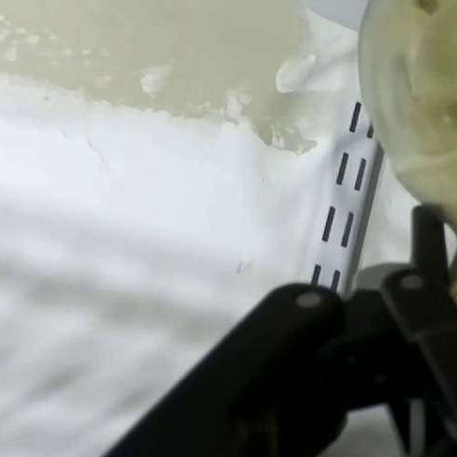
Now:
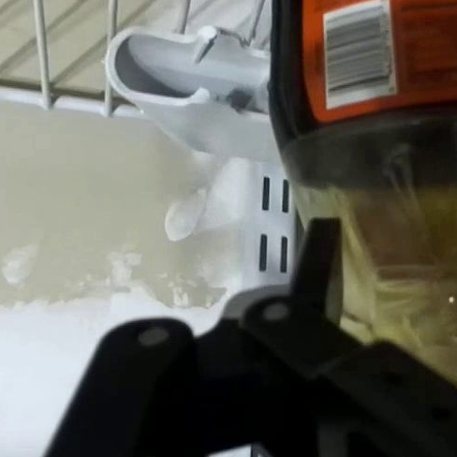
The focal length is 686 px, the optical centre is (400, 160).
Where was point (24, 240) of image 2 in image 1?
[162, 60]
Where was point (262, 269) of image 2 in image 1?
[352, 130]
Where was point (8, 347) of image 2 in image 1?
[135, 142]
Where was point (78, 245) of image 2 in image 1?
[203, 76]
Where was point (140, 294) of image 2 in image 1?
[246, 128]
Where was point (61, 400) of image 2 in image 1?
[168, 194]
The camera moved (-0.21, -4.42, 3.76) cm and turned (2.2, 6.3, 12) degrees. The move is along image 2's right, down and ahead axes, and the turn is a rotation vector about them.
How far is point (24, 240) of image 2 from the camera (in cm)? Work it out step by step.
In image 1: (162, 60)
Lens distortion: small
With the camera's turn undone = (162, 60) rotated by (-2.2, -6.3, -12) degrees = (61, 144)
Disparity in y = 144 - 240 = -96 px
Pixels from centre = 144 - 160 = -16 px
Depth = (focal length * move down - pixels from centre * move ahead) / disparity = (686 * (-4.42) - (-16) * 3.76) / (-96) = (-3032.12 - (-60.16)) / (-96) = -2971.96 / (-96) = 31.0 cm
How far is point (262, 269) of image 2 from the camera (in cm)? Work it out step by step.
In image 1: (352, 130)
Lens distortion: small
With the camera's turn undone = (352, 130) rotated by (-2.2, -6.3, -12) degrees = (273, 175)
Disparity in y = 175 - 269 = -94 px
Pixels from centre = 175 - 160 = 15 px
Depth = (focal length * move down - pixels from centre * move ahead) / disparity = (686 * (-4.42) - 15 * 3.76) / (-94) = (-3032.12 - 56.4) / (-94) = -3088.52 / (-94) = 32.9 cm
